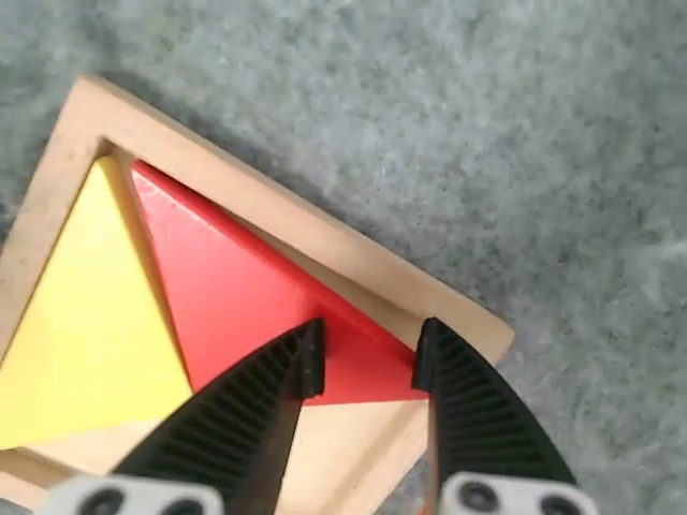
Question: Depth reading at the red triangle near (247, 290) in centimeters?
Answer: approximately 12.4 cm

Question: How far does the yellow triangle near (97, 312) lie from the point of view of this shot in centimeters?
Answer: approximately 12.5 cm

Question: Nearer to camera: the spot at (573, 364), or the spot at (558, 85)?
Answer: the spot at (558, 85)

Question: I'd like to know which is nearer the camera: the spot at (602, 483) or the spot at (406, 211).
Answer: the spot at (406, 211)

Question: Is distance camera to the spot at (596, 211) smaller than 23 cm? Write 1 for yes and 0 for no.
Answer: 1

Question: Please give distance of the red triangle near (247, 290) from the spot at (406, 211). Measure in centimeters.
Answer: approximately 4.5 cm

Question: Distance of the spot at (316, 348) from the lens in centimeters?
Answer: approximately 11.5 cm

